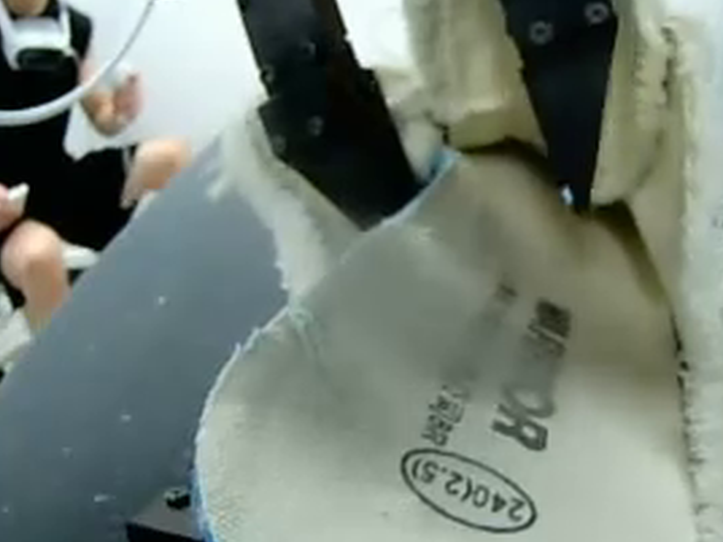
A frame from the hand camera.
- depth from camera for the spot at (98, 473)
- 14.8 cm
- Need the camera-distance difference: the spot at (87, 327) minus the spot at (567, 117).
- 11.6 cm
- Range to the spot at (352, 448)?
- 7.8 cm
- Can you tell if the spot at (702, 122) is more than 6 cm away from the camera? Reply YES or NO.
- YES
